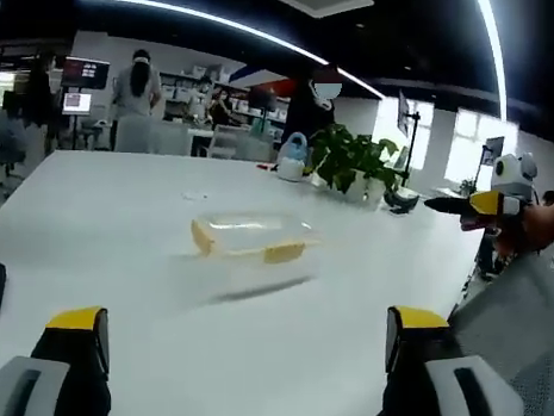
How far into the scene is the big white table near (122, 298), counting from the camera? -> Roughly 22.7 cm from the viewpoint.
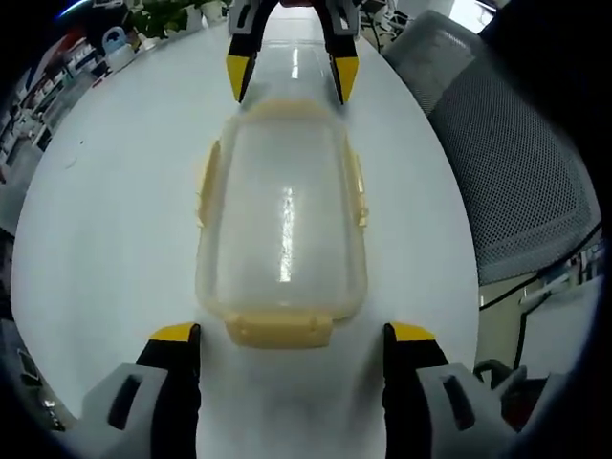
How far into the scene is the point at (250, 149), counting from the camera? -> Roughly 16.0 cm from the viewpoint.
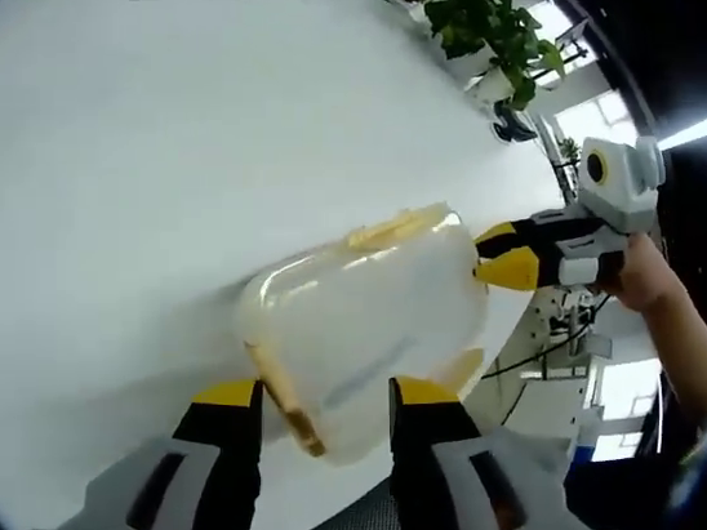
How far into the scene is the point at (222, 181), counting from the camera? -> Roughly 16.4 cm from the viewpoint.
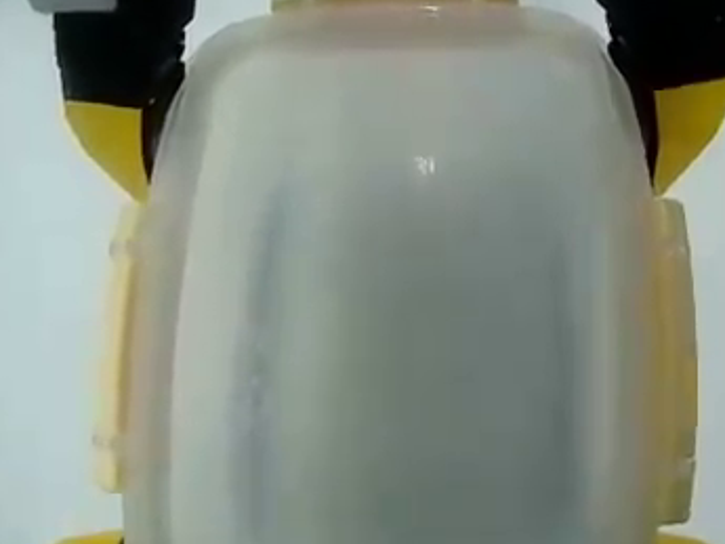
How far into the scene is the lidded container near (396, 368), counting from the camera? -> Roughly 6.8 cm from the viewpoint.
